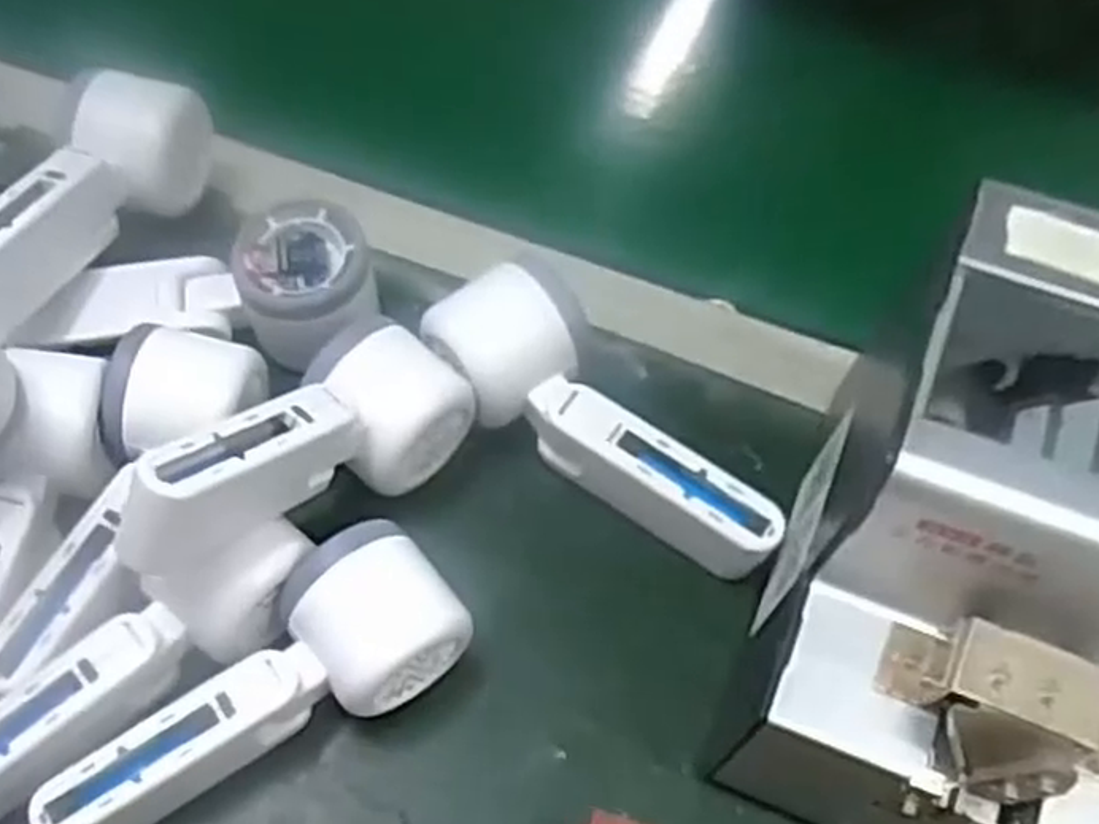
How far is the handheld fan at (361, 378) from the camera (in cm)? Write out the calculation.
Endpoints: (173, 498), (423, 339)
Physical span ~ 11.1 cm
Span in the image = sqrt((423 - 173)**2 + (498 - 339)**2) = 296 px
Focal length ~ 1100 px
Distance from the camera = focal length * physical span / span in the image = 1100 * 11.1 / 296 = 41.2 cm
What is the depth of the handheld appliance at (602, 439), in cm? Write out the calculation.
Endpoints: (457, 288), (739, 580)
Physical span ~ 16.4 cm
Span in the image = sqrt((739 - 457)**2 + (580 - 288)**2) = 406 px
Distance from the camera = focal length * physical span / span in the image = 1100 * 16.4 / 406 = 44.4 cm
